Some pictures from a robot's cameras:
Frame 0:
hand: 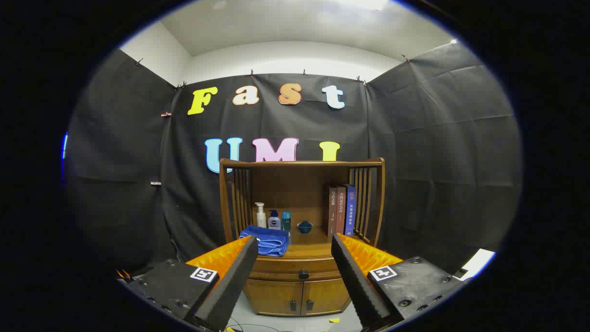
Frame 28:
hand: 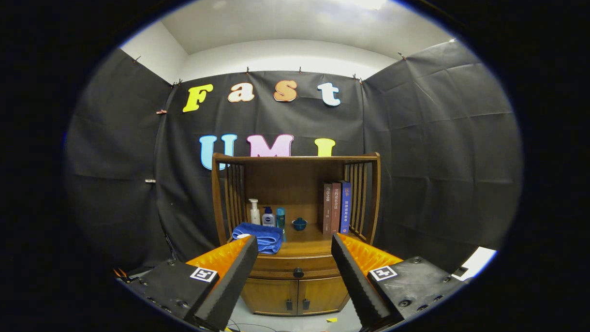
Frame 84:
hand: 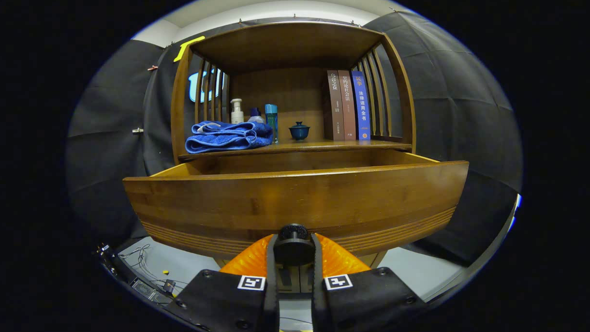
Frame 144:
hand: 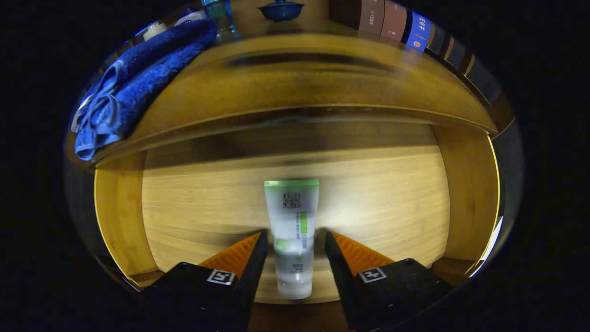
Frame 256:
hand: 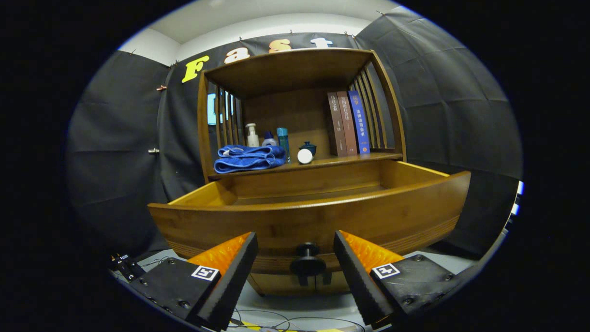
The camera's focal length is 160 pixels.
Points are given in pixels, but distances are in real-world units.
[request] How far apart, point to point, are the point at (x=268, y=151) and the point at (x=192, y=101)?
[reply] 112.2 centimeters.
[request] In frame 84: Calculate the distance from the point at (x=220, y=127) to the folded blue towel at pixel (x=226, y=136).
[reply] 5.3 centimeters.
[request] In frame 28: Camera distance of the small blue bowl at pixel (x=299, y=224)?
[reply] 68.7 centimeters.
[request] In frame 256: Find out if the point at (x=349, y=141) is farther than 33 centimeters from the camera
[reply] Yes.
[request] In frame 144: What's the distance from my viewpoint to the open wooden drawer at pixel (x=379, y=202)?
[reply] 14.5 centimeters.
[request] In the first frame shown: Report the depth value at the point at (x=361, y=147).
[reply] 121.5 centimeters.
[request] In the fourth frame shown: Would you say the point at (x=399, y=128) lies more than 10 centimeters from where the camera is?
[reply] Yes.
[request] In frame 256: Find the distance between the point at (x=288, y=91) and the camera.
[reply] 65.6 centimeters.
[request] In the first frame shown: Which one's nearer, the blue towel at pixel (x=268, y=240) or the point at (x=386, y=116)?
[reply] The blue towel at pixel (x=268, y=240).
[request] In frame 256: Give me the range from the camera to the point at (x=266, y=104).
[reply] 68.3 centimeters.
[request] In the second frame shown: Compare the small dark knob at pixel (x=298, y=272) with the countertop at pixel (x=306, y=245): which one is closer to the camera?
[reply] The small dark knob.
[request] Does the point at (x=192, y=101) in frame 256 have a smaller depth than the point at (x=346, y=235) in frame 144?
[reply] No.
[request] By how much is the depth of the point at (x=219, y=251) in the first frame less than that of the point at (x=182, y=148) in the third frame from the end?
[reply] 20.1 centimeters.
